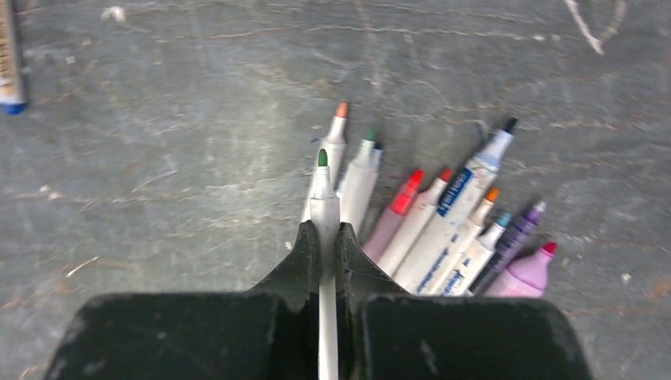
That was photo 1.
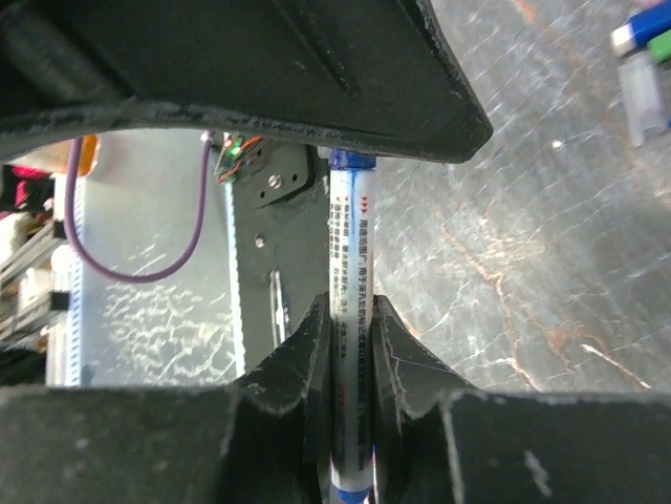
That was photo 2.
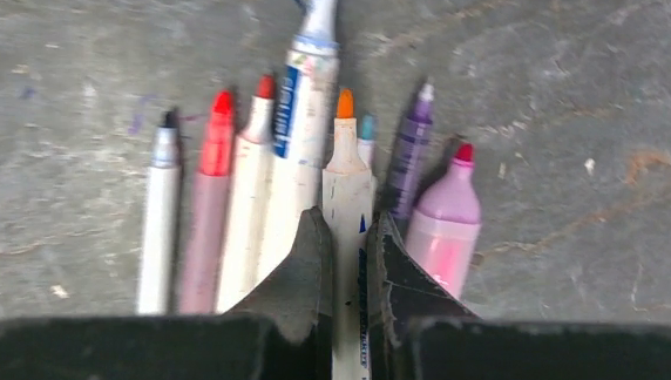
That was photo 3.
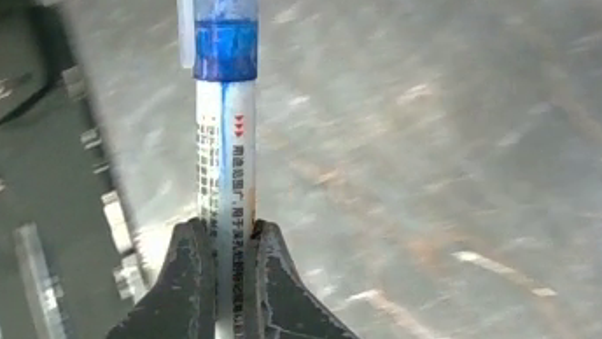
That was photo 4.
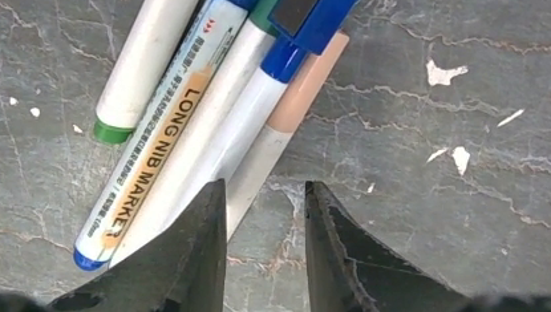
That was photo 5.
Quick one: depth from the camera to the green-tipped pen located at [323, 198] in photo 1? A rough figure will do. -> 131 millimeters
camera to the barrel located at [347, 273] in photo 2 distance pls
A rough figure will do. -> 114 millimeters
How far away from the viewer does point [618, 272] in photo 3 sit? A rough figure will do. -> 193 millimeters
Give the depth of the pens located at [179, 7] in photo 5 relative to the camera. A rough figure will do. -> 148 millimeters
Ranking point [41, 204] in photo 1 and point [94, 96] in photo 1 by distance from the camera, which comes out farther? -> Point [41, 204] in photo 1
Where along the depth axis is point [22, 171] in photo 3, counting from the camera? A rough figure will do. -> 163 millimeters
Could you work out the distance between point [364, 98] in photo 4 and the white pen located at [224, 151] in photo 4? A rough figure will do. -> 164 millimeters
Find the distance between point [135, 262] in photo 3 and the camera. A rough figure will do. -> 177 millimeters
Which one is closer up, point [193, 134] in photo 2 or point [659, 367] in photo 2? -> Point [659, 367] in photo 2
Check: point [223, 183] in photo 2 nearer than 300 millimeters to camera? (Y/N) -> N
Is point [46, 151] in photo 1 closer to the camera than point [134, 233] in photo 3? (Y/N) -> N
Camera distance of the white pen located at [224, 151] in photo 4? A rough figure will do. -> 134 millimeters
